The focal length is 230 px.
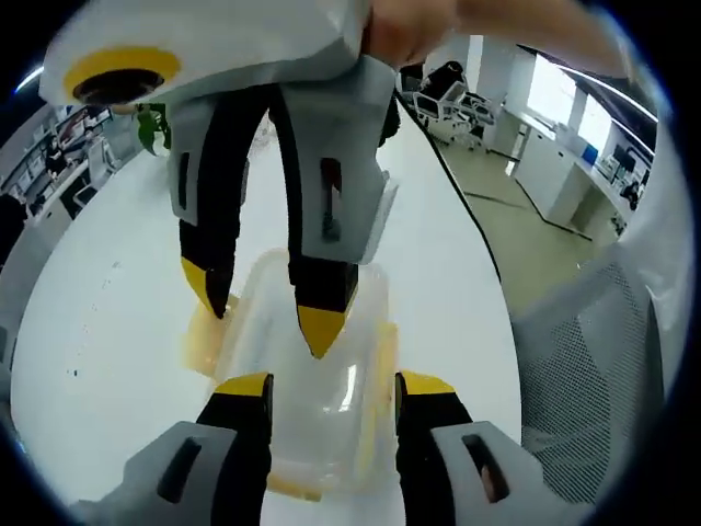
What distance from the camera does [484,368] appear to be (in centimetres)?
19.3

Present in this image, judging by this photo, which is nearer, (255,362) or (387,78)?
(387,78)

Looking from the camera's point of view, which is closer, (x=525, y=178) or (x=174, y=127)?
(x=174, y=127)

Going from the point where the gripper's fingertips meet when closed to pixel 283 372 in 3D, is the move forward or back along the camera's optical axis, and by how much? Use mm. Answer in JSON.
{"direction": "forward", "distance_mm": 70}

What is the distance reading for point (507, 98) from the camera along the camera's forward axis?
1.73m

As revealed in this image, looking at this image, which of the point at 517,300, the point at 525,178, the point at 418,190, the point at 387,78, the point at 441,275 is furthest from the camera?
the point at 525,178

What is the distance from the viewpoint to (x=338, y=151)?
61 mm

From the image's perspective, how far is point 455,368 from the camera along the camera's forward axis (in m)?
0.20

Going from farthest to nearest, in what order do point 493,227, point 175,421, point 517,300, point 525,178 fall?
point 525,178 → point 493,227 → point 517,300 → point 175,421

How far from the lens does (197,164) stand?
0.07 meters

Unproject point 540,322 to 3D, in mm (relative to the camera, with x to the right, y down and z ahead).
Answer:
(228, 66, 193)

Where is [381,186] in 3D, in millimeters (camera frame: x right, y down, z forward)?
(11, -24, 68)

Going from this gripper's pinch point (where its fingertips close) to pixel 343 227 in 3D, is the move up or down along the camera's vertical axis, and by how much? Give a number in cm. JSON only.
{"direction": "up", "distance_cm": 6.3}

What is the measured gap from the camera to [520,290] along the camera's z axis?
3.889 feet

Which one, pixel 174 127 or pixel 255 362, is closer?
pixel 174 127

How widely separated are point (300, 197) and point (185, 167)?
0.06m

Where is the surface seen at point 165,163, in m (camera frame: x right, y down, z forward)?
(-0.551, -0.313, 0.500)

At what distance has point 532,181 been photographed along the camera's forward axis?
5.858ft

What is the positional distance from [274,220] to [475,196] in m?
1.99

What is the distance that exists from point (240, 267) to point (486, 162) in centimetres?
303.5

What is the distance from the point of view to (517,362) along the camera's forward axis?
0.636 ft

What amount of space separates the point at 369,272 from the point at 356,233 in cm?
19.6

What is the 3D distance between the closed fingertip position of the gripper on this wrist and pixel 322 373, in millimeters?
88

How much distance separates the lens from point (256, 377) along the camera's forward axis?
0.09 meters

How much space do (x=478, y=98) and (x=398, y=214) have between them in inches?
117.59

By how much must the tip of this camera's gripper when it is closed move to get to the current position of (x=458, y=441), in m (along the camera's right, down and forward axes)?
(0.036, 0.001, -0.077)

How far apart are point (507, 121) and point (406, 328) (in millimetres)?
3302
